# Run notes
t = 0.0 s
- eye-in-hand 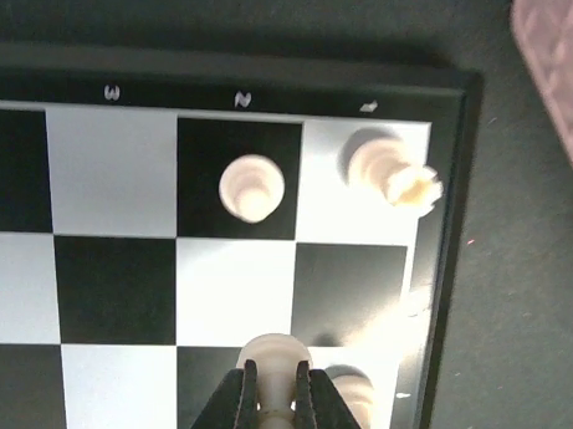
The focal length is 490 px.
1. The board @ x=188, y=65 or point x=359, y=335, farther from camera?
point x=359, y=335
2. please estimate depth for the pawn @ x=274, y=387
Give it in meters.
0.089
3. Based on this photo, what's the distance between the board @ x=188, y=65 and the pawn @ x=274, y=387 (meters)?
0.077
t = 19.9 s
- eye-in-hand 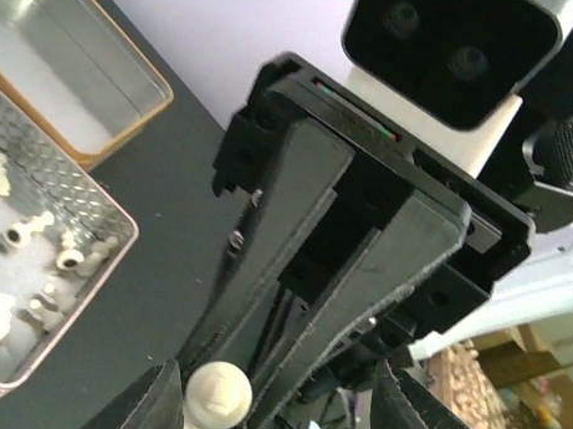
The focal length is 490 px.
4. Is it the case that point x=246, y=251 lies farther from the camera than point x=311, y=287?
no
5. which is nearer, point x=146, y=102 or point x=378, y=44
point x=378, y=44
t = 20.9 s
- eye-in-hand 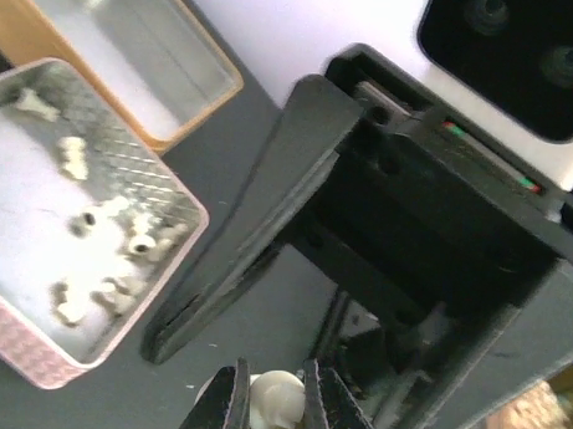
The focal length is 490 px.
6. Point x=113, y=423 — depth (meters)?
0.315
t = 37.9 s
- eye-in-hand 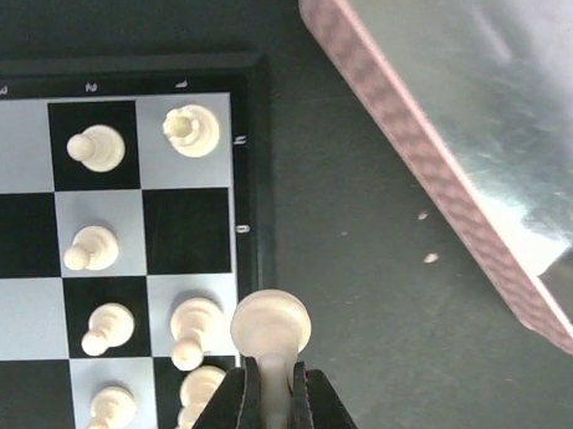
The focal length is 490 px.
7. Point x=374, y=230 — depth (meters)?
0.194
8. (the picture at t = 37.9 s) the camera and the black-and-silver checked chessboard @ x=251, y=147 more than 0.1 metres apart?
yes
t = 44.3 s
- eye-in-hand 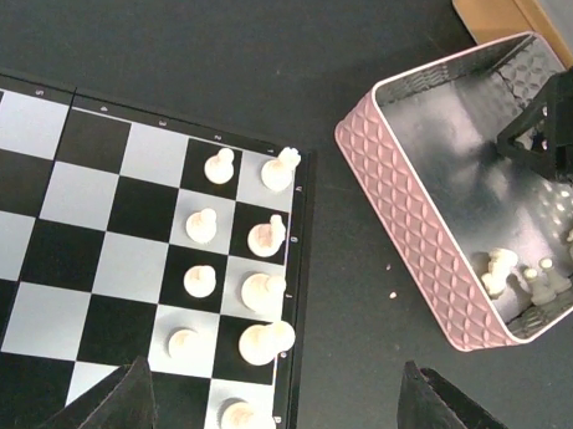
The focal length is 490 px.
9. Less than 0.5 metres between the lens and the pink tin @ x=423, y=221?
yes
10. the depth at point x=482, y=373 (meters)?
0.305
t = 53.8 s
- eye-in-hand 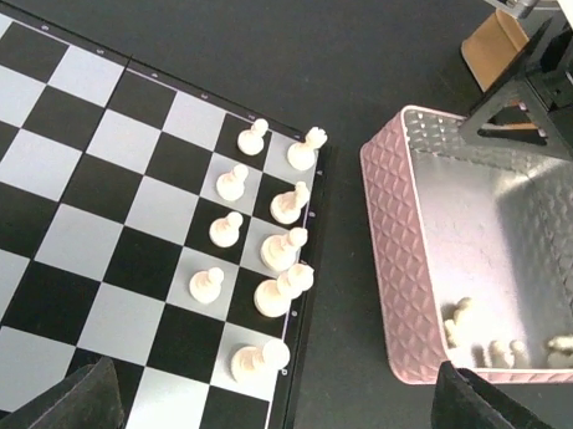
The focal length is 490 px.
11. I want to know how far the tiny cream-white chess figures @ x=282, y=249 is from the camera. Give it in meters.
0.259
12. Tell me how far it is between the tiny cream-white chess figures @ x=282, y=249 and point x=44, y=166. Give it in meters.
0.128
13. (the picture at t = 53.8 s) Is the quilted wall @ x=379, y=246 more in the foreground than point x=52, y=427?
no
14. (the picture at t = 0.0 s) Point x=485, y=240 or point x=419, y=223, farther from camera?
point x=485, y=240
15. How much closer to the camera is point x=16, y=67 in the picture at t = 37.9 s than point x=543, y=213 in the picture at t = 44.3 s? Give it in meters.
0.198
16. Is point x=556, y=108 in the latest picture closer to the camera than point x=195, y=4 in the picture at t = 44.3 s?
yes
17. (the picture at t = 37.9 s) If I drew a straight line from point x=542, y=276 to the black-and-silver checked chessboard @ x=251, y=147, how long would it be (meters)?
0.125
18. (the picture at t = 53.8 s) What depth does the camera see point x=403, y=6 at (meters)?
0.458
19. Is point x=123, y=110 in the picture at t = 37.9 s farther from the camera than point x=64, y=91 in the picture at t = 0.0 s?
yes
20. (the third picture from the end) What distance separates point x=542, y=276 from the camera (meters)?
0.194
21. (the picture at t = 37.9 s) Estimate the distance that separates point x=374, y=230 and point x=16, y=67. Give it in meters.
0.144
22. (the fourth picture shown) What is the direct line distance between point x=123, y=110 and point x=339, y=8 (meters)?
0.082
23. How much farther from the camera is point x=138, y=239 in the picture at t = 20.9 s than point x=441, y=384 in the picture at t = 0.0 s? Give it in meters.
0.209
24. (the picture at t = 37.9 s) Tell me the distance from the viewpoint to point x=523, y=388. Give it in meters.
0.203
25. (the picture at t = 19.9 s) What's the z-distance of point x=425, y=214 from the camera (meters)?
0.130
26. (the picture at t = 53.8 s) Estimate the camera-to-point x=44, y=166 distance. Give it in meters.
0.239
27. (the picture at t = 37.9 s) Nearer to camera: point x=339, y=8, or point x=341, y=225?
point x=339, y=8
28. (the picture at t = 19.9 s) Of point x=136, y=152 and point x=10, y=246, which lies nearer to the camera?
point x=10, y=246
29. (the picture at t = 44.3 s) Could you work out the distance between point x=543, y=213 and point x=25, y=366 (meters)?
0.351
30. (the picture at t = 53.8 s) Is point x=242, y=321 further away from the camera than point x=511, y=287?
no
